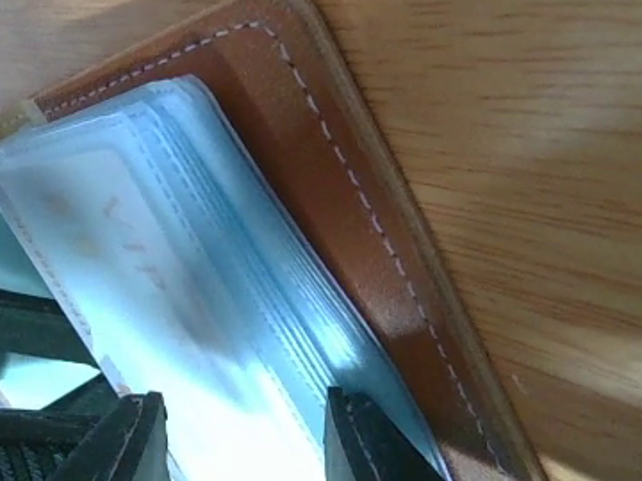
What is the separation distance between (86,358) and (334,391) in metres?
0.072

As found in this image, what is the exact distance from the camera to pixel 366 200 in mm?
76

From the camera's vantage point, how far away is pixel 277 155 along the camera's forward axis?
8.0 centimetres

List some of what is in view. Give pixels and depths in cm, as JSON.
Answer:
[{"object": "card holder", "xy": [336, 170], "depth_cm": 7.6}]

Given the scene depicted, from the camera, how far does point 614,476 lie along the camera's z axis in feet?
0.263

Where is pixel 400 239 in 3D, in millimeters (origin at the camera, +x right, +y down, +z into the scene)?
(8, 0, 77)

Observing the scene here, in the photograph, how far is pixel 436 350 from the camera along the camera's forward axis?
0.274 ft

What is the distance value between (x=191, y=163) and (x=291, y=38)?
0.023m

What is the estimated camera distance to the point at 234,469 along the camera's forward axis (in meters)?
0.128

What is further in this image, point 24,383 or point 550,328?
point 24,383

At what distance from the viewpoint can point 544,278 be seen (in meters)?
0.069

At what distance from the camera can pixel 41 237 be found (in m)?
0.119

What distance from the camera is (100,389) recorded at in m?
0.146

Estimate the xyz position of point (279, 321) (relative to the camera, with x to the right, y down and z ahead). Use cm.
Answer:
(-0.6, 1.0, 9.2)

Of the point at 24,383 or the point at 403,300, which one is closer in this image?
the point at 403,300

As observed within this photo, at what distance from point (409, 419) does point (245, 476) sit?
47mm

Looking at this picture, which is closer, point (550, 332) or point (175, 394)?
point (550, 332)
